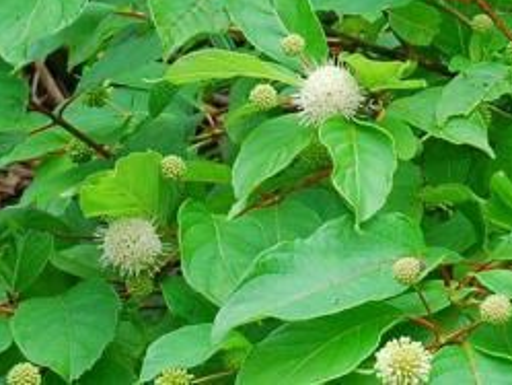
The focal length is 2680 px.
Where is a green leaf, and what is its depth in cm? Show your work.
Location: (323, 272)
Endpoints: (216, 316), (420, 235)
Apparent size = sqrt((420 - 216)^2 + (316 - 235)^2) = 219 px
True size ≈ 8.8 cm
Distance = focal length * true size / apparent size = 2680 * 8.8 / 219 = 107.7 cm
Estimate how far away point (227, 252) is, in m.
1.141
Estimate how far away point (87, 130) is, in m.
1.329
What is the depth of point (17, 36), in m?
1.138
